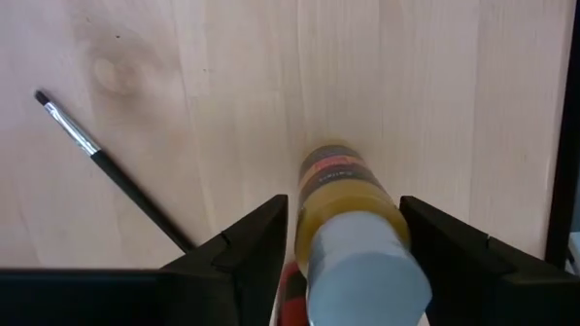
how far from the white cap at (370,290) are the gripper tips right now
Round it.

About 5 cm.

